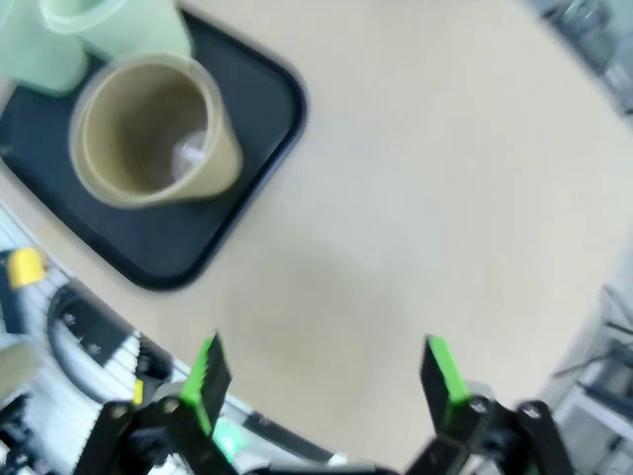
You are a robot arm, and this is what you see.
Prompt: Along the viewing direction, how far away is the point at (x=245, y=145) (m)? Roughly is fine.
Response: 0.32 metres.

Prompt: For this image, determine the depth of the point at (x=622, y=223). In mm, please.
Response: 372 millimetres.

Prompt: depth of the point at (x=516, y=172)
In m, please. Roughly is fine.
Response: 0.35 metres.

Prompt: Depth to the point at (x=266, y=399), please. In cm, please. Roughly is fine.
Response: 36 centimetres.

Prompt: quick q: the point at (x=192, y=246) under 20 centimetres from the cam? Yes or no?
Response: No.

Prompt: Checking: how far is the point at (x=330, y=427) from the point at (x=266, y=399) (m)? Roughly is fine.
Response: 0.08 metres.

